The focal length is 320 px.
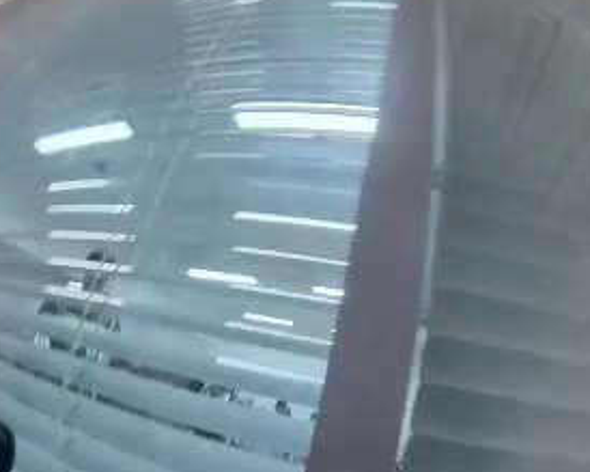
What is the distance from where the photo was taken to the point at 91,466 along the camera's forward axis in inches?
5.55

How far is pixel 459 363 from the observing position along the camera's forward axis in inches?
4.97

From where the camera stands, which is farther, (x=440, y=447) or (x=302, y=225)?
(x=302, y=225)

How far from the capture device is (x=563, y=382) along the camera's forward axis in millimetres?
112

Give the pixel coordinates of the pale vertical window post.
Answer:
(384, 229)

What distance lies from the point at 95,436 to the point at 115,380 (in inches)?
1.40

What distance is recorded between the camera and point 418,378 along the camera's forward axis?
125 millimetres

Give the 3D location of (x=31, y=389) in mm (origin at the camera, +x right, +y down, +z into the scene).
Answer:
(-183, 88, 175)

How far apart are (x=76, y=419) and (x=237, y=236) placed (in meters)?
0.15

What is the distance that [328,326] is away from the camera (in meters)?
0.15

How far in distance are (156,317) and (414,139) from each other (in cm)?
16.2

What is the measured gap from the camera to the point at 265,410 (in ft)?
0.45

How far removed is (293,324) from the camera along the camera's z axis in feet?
0.52

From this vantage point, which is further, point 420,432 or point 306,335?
point 306,335

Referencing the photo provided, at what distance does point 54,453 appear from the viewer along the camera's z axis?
149 millimetres

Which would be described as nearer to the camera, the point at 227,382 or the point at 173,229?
the point at 227,382

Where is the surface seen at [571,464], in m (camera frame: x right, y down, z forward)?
(0.128, 0.094, 0.091)

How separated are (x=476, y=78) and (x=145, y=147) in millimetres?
246
